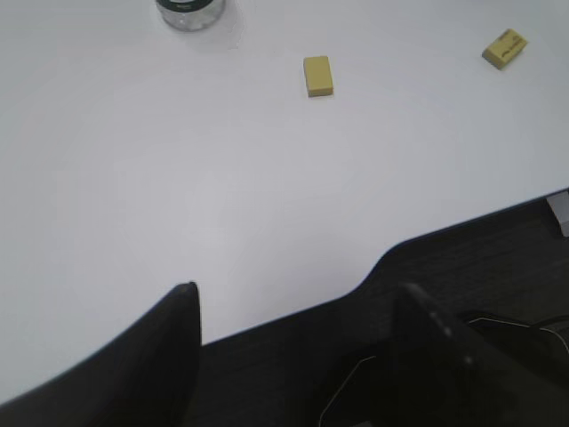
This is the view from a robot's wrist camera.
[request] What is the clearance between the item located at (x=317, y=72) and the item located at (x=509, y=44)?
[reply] 0.135m
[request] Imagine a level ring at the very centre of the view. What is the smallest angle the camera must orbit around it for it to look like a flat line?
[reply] 72 degrees
